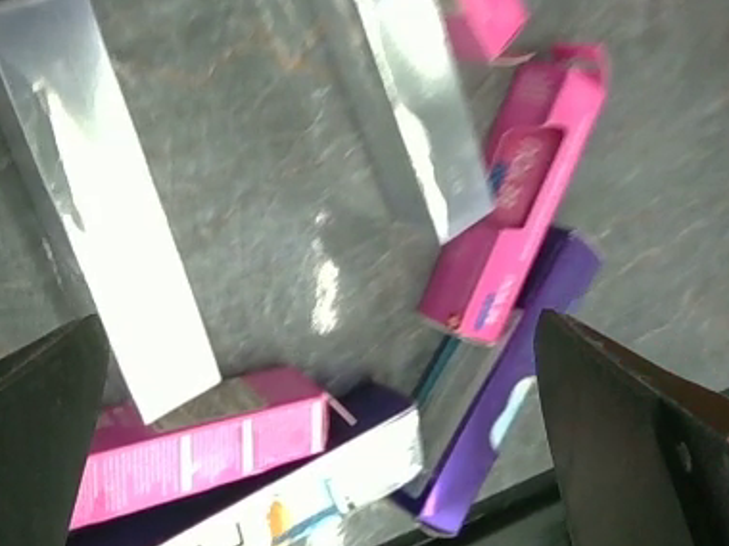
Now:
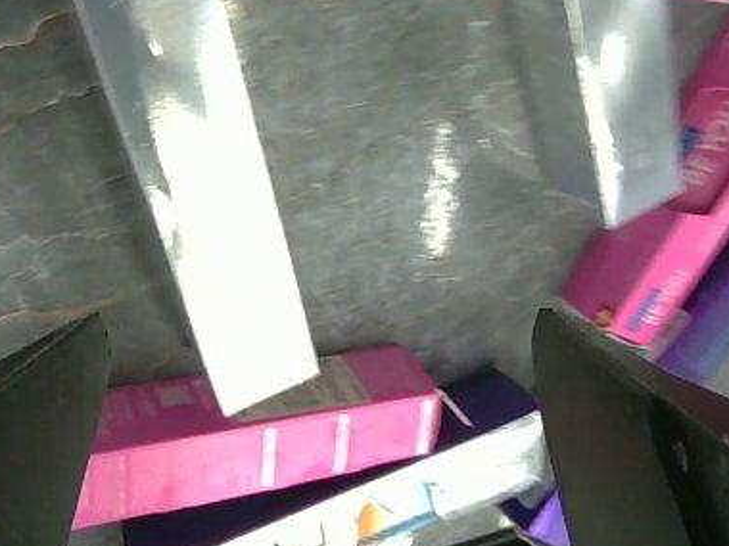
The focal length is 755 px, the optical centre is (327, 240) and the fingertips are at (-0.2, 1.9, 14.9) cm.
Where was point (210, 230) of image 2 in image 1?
[122, 263]
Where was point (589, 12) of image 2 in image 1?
[400, 77]
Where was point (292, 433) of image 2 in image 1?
[204, 439]
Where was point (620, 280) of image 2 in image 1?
[463, 290]
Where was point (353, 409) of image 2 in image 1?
[254, 414]
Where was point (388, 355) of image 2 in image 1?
[280, 373]
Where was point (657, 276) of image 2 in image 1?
[490, 283]
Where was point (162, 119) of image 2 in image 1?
[76, 176]
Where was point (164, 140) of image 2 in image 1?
[80, 191]
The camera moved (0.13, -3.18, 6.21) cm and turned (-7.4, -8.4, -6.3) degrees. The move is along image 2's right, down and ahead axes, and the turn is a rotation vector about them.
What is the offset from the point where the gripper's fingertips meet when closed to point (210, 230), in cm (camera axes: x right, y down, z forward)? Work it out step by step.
Same point in image 1: (122, 263)
Lens distortion: small
With the camera's turn undone = (122, 263) rotated by (7.4, 8.4, 6.3) degrees = (240, 150)
Parallax in y = 150 - 230 = -80 px
Pixels from centre = 150 - 240 = -90 px
Depth = (focal length × move down - pixels from centre × move ahead) / parallax = (755 × (-3.18) - (-90) × 6.21) / (-80) = (-2400.9 - (-558.9)) / (-80) = -1842 / (-80) = 23.0 cm
Right of the camera = (x - centre x) × depth / focal length = (210 - 327) × 23.0 / 755 = -3.6 cm
Down from the camera = (y - centre y) × depth / focal length = (230 - 240) × 23.0 / 755 = -0.3 cm
From the fingertips = (right, down, depth) - fingertips = (-3.6, -0.3, 23.0) - (-0.2, 1.9, 14.9) = (-3.4, -2.2, 8.1) cm
Would closing now pinch that exact spot? no
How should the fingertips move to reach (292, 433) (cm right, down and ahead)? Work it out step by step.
Same point in image 1: (204, 439)
Lens distortion: small
With the camera's turn undone = (204, 439) rotated by (7.4, 8.4, 6.3) degrees = (302, 327)
Parallax in y = 327 - 433 = -106 px
Pixels from centre = 327 - 240 = 87 px
Depth = (focal length × move down - pixels from centre × move ahead) / parallax = (755 × (-3.18) - 87 × 6.21) / (-106) = (-2400.9 - 540.27) / (-106) = -2941.17 / (-106) = 27.7 cm
Right of the camera = (x - centre x) × depth / focal length = (292 - 327) × 27.7 / 755 = -1.3 cm
Down from the camera = (y - centre y) × depth / focal length = (433 - 240) × 27.7 / 755 = 7.1 cm
From the fingertips = (right, down, depth) - fingertips = (-1.3, 7.1, 27.7) - (-0.2, 1.9, 14.9) = (-1.1, 5.2, 12.8) cm
Would closing now pinch that exact spot? no
